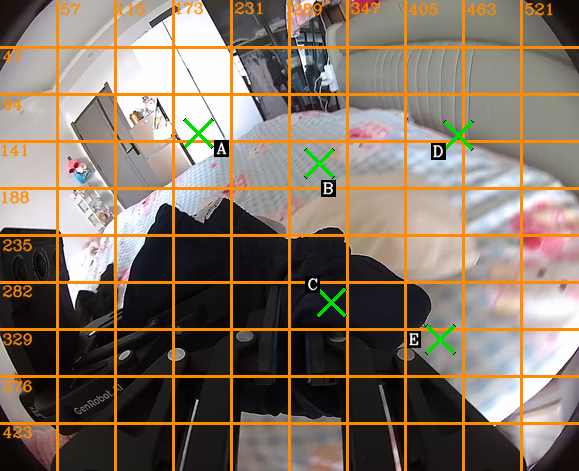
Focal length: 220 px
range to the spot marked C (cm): 8.5
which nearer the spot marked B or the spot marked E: spot marked E
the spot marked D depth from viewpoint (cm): 40.5
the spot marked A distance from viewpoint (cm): 181.3
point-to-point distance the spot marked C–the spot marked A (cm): 217.1
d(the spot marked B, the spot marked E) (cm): 55.0
